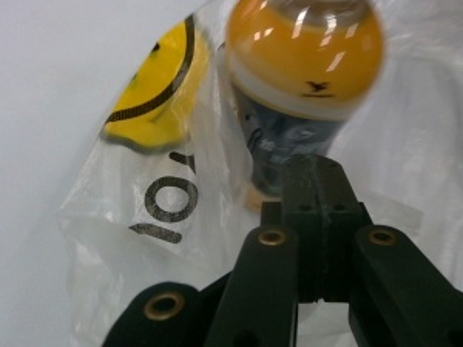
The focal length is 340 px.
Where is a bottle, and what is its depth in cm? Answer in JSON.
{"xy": [304, 62], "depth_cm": 10.7}
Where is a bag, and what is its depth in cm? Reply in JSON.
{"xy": [158, 208], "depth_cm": 20.1}
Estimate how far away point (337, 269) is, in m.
0.080
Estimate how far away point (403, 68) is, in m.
0.289
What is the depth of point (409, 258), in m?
0.065
